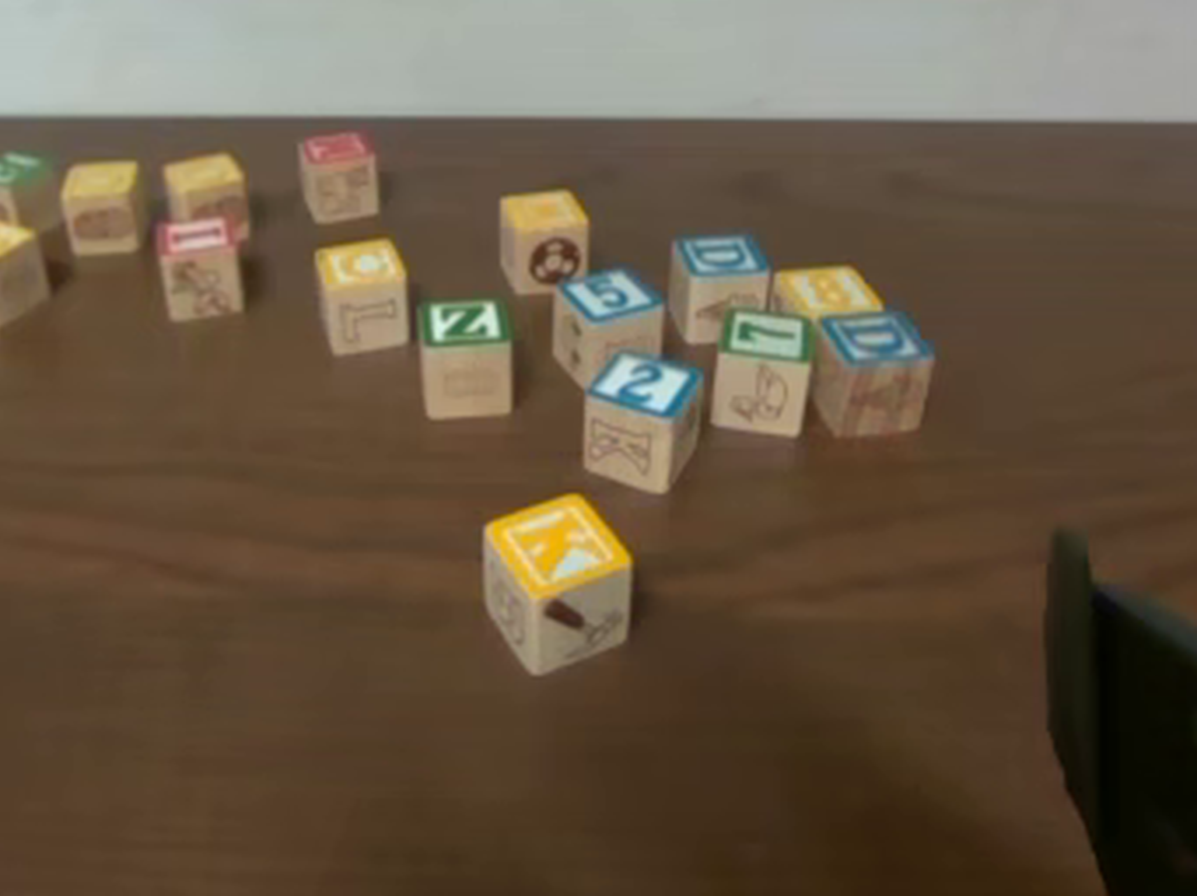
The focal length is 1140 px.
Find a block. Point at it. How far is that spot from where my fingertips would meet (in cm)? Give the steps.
Where the fingertips would meet: at (459, 708), depth ≈ 9.5 cm
Block: at (554, 558), depth ≈ 29.5 cm
Ahead = object depth - fingertip depth = 29.5 - 9.5 = 20.0 cm
Right of the fingertips ≈ 2.4 cm
Down from the fingertips ≈ 3.4 cm
Straight-line distance = √(ahead² + right² + down²) = √(20.0² + 2.4² + 3.4²) = 20.4 cm
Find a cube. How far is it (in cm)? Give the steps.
Position in the image: (873, 362)
Opposite edges: (873, 313), (873, 435)
Apparent size = 435 - 313 = 122 px
Real size ≈ 4.1 cm
Depth = focal length × real size / apparent size = 1140 × 4.1 / 122 = 38.3 cm
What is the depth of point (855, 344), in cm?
37.4
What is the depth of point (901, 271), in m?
0.47
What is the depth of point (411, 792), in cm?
27.2
